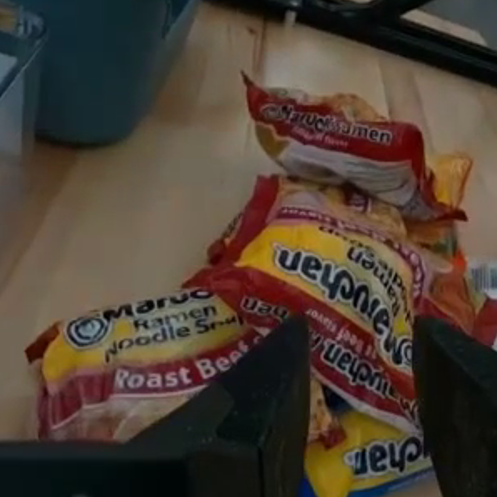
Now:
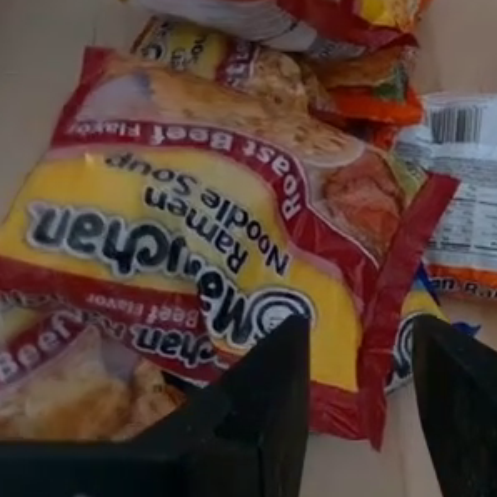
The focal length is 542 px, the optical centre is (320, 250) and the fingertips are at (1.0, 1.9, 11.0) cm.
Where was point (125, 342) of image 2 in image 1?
[316, 353]
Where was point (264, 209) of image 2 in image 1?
[408, 282]
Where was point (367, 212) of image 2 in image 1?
[456, 308]
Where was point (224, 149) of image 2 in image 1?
[382, 240]
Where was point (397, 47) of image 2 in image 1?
[448, 220]
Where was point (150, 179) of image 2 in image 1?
[349, 243]
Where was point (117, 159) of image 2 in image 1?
[326, 228]
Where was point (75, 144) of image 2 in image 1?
[289, 218]
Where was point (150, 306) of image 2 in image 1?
[340, 327]
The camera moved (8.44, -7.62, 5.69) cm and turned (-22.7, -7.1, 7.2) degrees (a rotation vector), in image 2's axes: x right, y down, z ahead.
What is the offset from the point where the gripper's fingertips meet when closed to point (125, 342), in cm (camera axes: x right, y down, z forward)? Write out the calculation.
Same point in image 1: (316, 353)
Lens distortion: small
Corrected for the turn = (316, 353) rotated by (22.7, 7.1, -7.2) degrees = (384, 131)
Shift in x = 384 - 125 = 259 px
Pixels from centre = 384 - 320 = 64 px
Depth = (focal length × move right - pixels from centre × move ahead) / shift = (542 × 8.44 - 64 × 5.69) / 259 = (4574.48 - 364.16) / 259 = 4210.32 / 259 = 16.3 cm
Right of the camera = (x - centre x) × depth / focal length = (125 - 320) × 16.3 / 542 = -5.9 cm
Down from the camera = (y - centre y) × depth / focal length = (342 - 250) × 16.3 / 542 = 2.8 cm
Offset = (right, down, depth) - fingertips = (-5.9, 2.8, 16.3) - (1.0, 1.9, 11.0) = (-6.9, 0.9, 5.3) cm
Between the fingers? no
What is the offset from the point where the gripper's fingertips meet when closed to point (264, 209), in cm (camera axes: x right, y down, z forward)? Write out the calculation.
Same point in image 1: (408, 282)
Lens distortion: small
Corrected for the turn = (408, 282) rotated by (22.7, 7.1, -7.2) degrees = (477, 40)
Shift in x = 477 - 264 = 213 px
Pixels from centre = 477 - 320 = 157 px
Depth = (focal length × move right - pixels from centre × move ahead) / shift = (542 × 8.44 - 157 × 5.69) / 213 = (4574.48 - 893.33) / 213 = 3681.15 / 213 = 17.3 cm
Right of the camera = (x - centre x) × depth / focal length = (264 - 320) × 17.3 / 542 = -1.8 cm
Down from the camera = (y - centre y) × depth / focal length = (209 - 250) × 17.3 / 542 = -1.3 cm
Offset = (right, down, depth) - fingertips = (-1.8, -1.3, 17.3) - (1.0, 1.9, 11.0) = (-2.8, -3.2, 6.3) cm
Between the fingers? no
